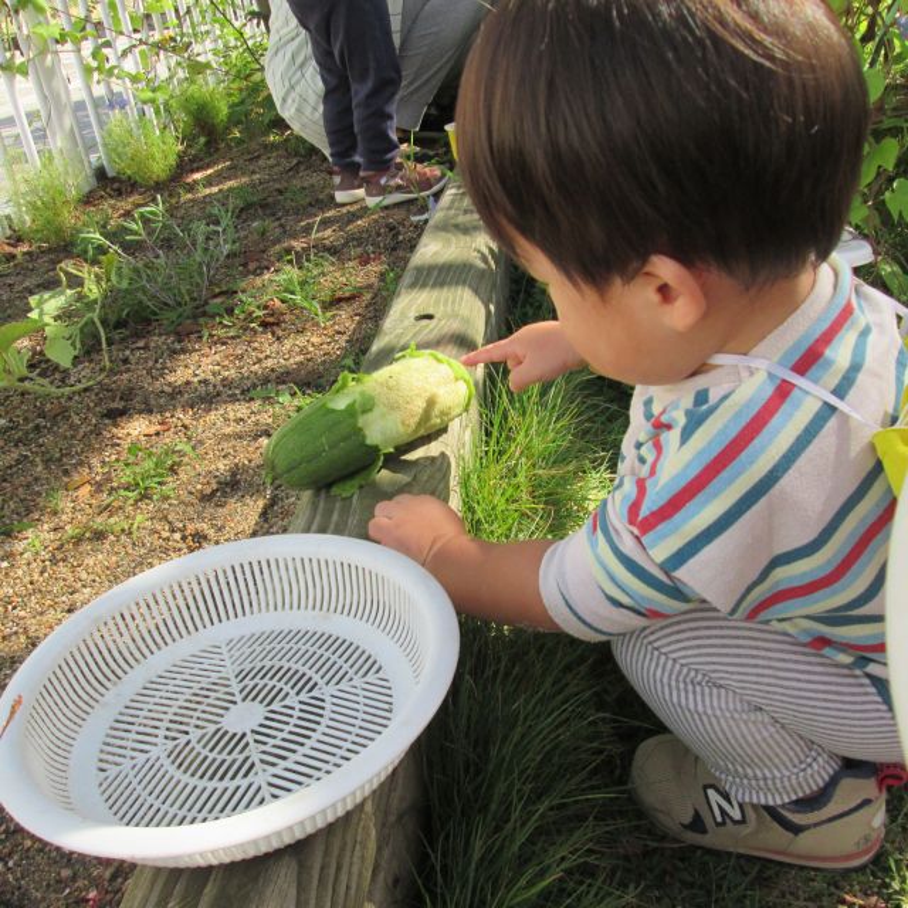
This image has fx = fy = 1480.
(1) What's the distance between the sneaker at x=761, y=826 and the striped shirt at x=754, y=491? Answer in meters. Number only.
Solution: 0.259
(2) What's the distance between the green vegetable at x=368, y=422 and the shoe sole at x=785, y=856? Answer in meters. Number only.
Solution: 0.392
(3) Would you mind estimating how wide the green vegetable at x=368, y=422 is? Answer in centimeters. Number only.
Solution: 7.0
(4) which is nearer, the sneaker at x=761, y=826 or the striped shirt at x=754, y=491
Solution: striped shirt
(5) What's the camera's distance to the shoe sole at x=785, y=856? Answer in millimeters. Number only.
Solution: 914
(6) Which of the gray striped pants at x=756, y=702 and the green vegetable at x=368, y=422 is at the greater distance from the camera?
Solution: green vegetable
